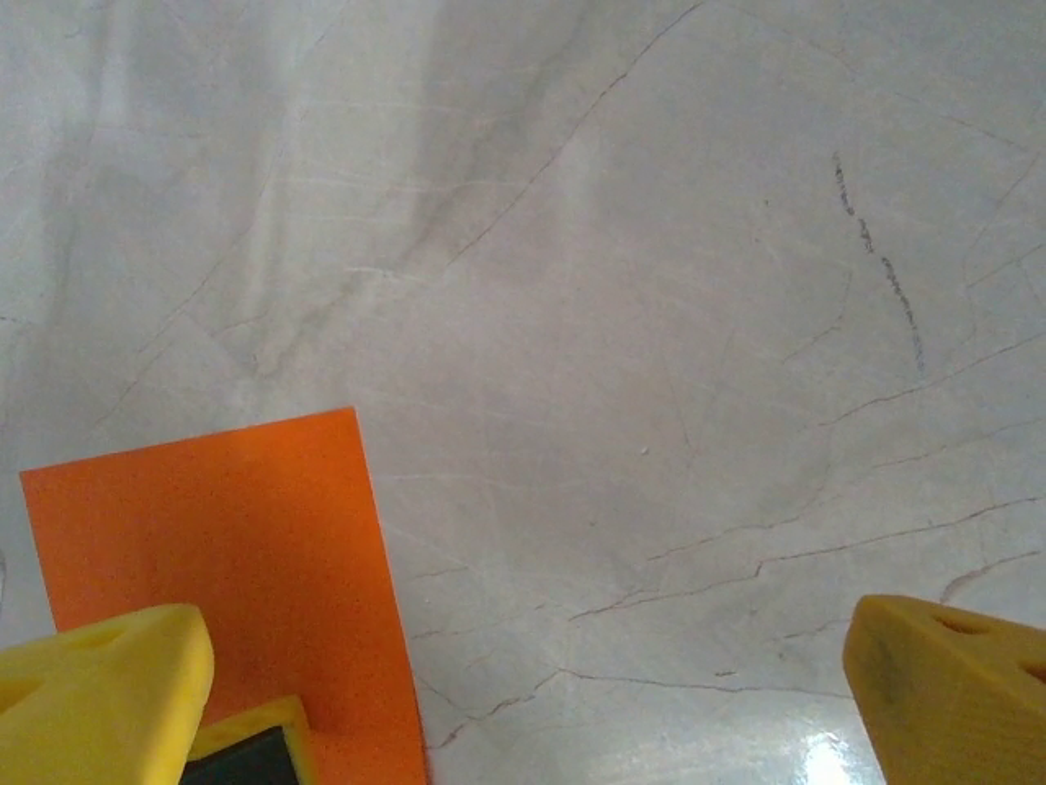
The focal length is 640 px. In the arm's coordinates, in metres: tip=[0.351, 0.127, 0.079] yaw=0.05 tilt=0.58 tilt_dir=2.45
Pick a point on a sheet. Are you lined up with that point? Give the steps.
Sheet: pixel (213, 548)
Where the gripper would land: (647, 521)
Gap right in the image ≈ -0.156 m
Gap up in the image ≈ -0.028 m
Image right, in the arm's axes = (cos(yaw), sin(yaw)) = (cos(0.05), sin(0.05)) = (0.999, 0.050)
Image up, in the arm's axes = (-sin(yaw), cos(yaw)) = (-0.050, 0.999)
Move = gap right × image right + gap up × image up = -0.156 × (0.999, 0.050) + (-0.028) × (-0.050, 0.999) = (-0.154, -0.036) m
Target = tip + move = (0.351, 0.127) + (-0.154, -0.036) = (0.197, 0.091) m
Length of the move = √((-0.154)² + (-0.036)²) = 0.158 m
Lined up (within 0.02 m)? 0.158 ≥ 0.02, so no
